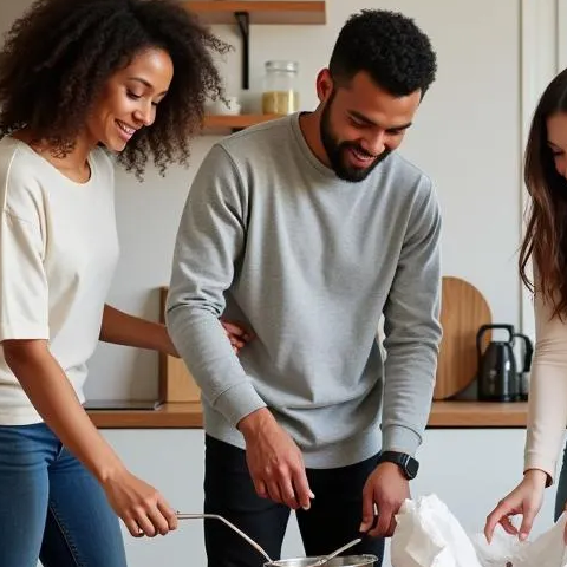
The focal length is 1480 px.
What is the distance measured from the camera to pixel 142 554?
3296 mm

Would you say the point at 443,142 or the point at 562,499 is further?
the point at 443,142

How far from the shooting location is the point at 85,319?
92.6 inches

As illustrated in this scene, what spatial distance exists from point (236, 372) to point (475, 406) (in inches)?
51.1

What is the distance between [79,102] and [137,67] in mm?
104

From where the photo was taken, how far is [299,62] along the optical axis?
3886 millimetres

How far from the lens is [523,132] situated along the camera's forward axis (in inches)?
151

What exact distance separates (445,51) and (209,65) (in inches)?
61.2

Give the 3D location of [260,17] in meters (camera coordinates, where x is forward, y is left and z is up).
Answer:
(3.83, 0.06, 0.67)

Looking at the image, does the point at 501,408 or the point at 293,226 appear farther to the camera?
the point at 501,408

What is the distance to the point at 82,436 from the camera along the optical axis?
2171 mm

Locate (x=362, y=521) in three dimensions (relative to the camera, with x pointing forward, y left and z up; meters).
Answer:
(2.39, -0.13, -0.39)

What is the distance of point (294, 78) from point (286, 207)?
4.93 ft

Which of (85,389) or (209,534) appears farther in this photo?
(85,389)

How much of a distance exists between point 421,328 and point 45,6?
78 cm

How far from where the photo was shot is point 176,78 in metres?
2.42

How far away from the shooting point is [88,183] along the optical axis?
92.8 inches

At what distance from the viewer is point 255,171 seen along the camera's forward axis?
2369 millimetres

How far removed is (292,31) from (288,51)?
0.05m

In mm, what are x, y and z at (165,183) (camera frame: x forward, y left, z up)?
(3888, 302, 256)

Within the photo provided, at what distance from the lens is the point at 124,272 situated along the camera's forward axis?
389 centimetres
